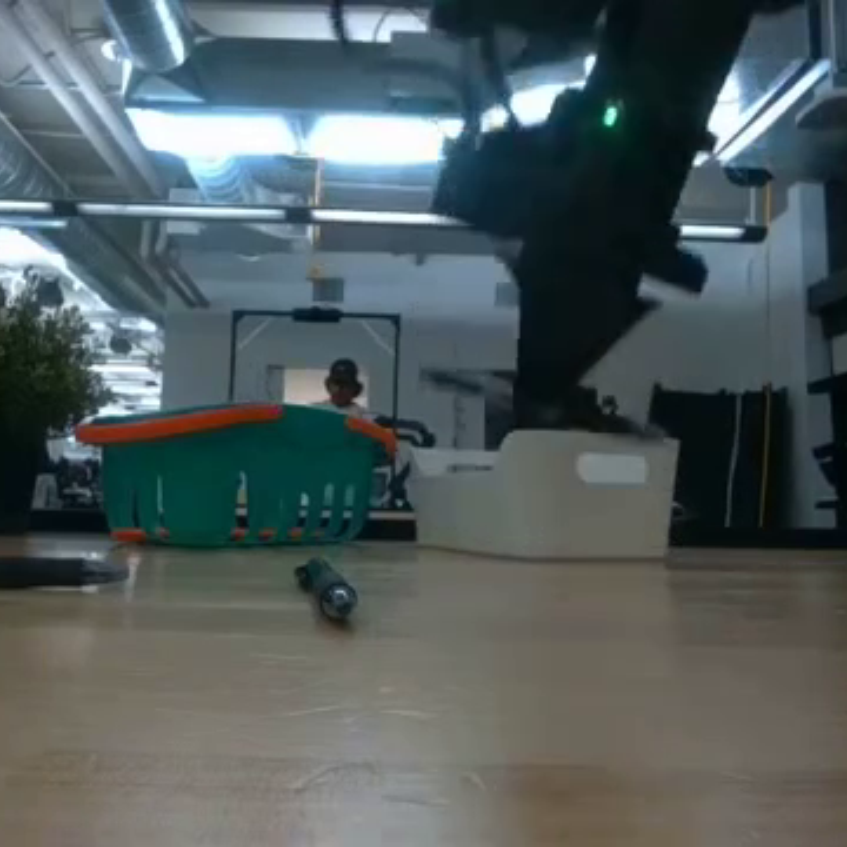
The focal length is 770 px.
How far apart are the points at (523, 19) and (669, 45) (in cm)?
5.9
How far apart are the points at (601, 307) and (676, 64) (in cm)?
10.0
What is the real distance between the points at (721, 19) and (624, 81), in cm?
4.2
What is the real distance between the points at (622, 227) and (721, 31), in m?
0.090
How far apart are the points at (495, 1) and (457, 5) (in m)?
0.018
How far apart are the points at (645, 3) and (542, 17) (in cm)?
4.1
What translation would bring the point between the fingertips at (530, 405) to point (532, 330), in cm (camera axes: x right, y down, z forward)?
-0.3, -3.5, -2.1
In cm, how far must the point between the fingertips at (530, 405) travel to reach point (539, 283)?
6.2
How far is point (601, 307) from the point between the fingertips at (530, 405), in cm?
6.8
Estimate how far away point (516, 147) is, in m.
0.346
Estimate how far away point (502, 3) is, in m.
0.311
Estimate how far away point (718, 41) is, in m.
0.308
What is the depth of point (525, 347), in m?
0.362
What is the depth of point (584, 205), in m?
0.272
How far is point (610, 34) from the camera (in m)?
0.323
